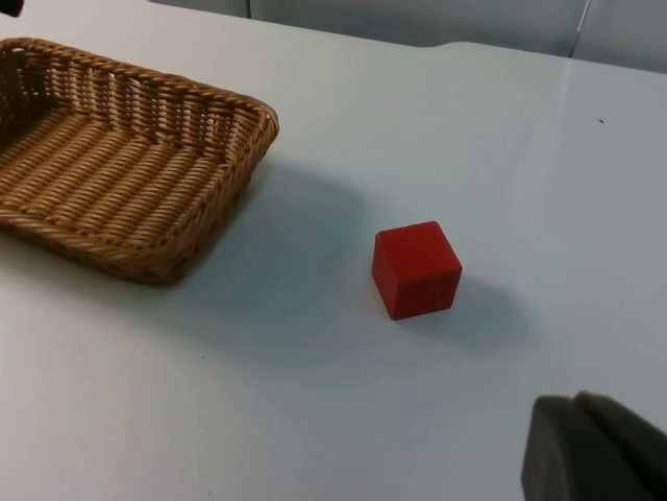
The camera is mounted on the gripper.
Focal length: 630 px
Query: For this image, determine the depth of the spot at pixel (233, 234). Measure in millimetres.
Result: About 540 mm
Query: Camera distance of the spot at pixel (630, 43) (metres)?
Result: About 0.740 m
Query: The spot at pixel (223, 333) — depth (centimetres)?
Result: About 47.2 cm
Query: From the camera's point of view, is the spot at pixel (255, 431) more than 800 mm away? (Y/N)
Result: N
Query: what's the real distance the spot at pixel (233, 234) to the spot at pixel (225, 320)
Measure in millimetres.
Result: About 91 mm
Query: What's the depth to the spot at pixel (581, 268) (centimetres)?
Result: About 52.4 cm
